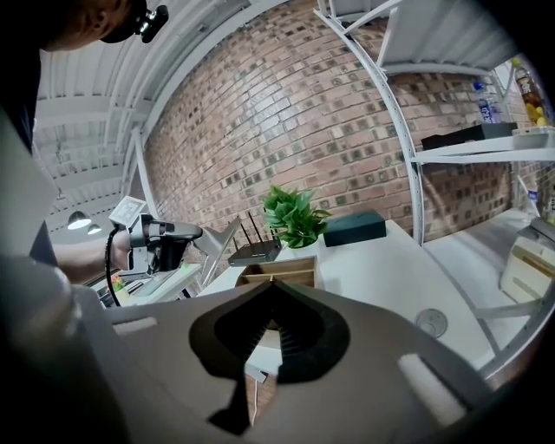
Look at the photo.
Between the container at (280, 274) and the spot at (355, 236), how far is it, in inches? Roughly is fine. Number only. 14
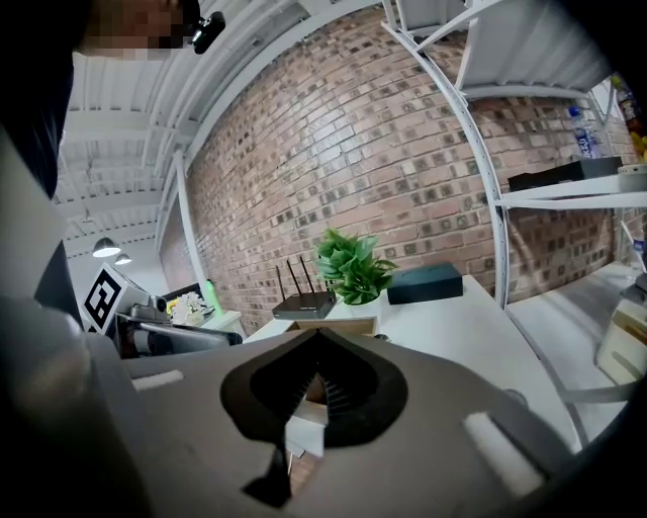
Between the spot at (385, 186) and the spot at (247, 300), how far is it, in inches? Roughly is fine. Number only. 50
